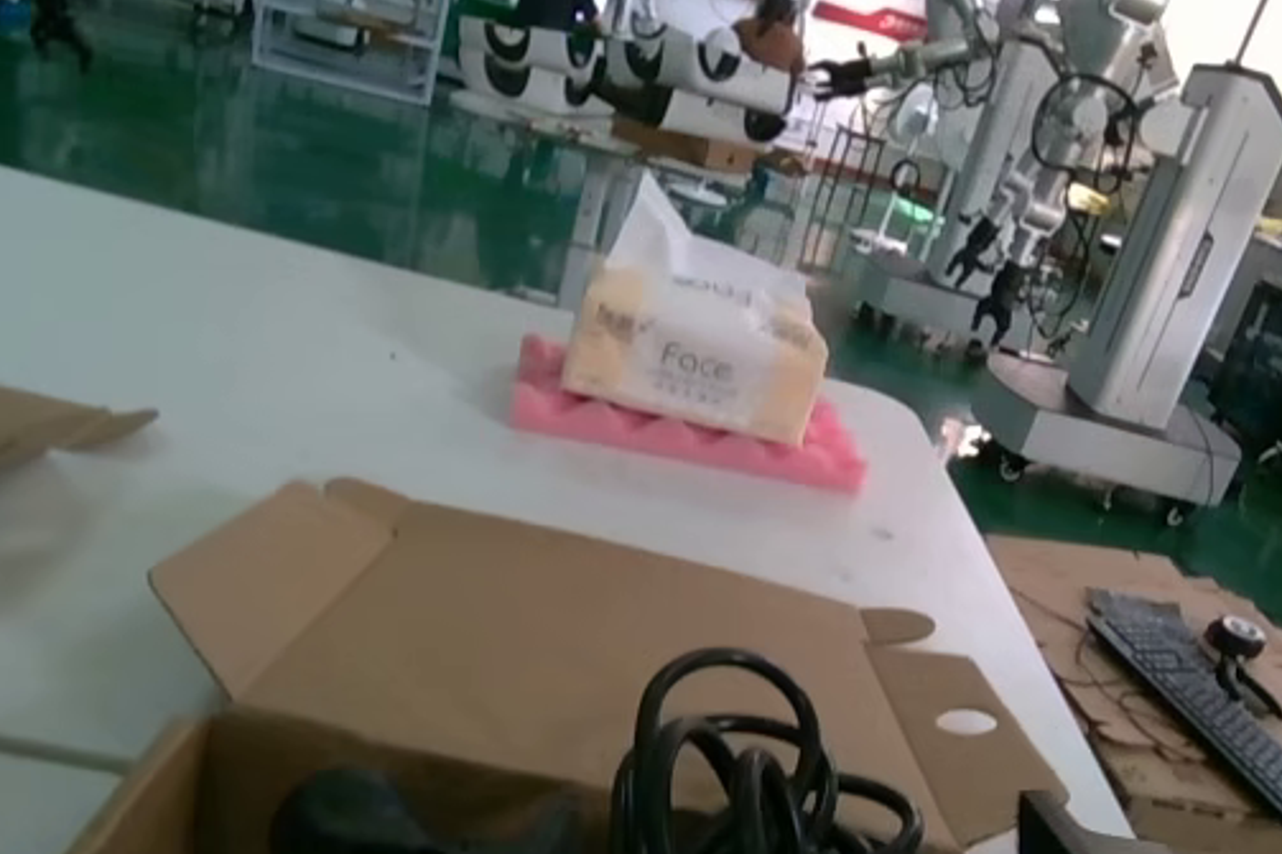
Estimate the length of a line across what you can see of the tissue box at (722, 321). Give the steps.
True size ≈ 15.3 cm
Edge pixels: (592, 278), (827, 356)
Apparent size = √((827 - 592)² + (356 - 278)²) = 248 px
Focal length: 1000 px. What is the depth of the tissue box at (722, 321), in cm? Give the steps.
Distance = focal length × true size / apparent size = 1000 × 15.3 / 248 = 61.7 cm
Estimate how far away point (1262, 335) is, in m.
3.759
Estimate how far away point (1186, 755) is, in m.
1.251
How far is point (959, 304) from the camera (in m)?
3.662
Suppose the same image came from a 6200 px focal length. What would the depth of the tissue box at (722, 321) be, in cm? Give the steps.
Distance = focal length × true size / apparent size = 6200 × 15.3 / 248 = 382.5 cm
